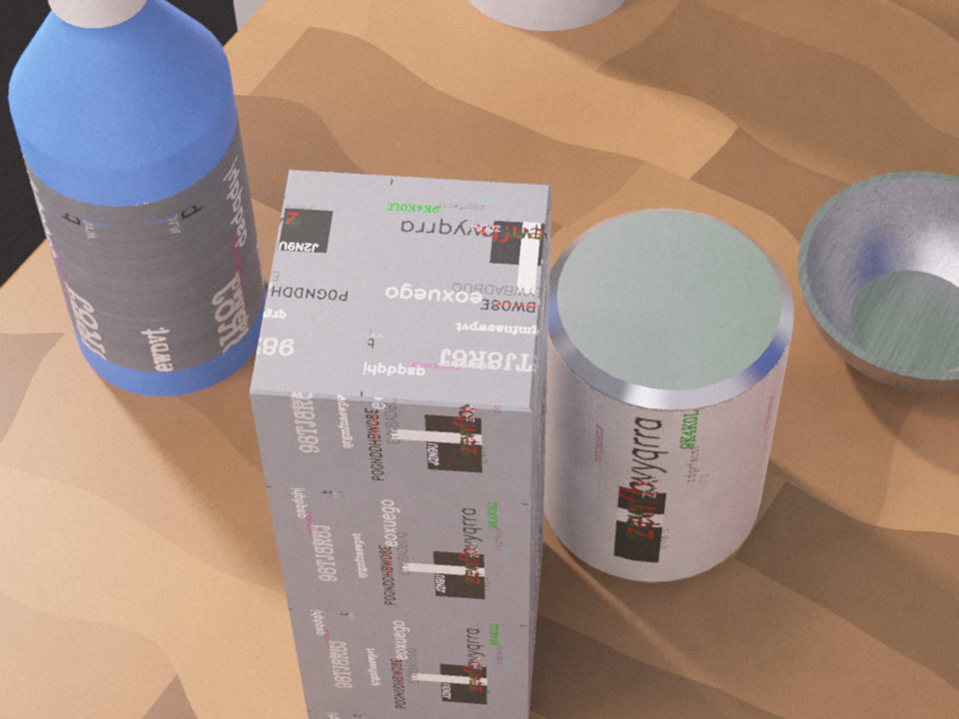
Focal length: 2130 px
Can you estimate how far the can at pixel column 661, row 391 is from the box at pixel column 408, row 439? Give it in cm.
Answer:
My estimate is 10.5 cm.
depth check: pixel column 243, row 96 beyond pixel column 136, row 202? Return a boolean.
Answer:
True
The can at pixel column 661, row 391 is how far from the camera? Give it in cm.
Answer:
Close to 60.7 cm.
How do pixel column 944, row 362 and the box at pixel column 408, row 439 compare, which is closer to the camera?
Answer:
I'd say the box at pixel column 408, row 439.
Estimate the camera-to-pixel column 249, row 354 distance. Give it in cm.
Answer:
Roughly 74.8 cm from the viewpoint.
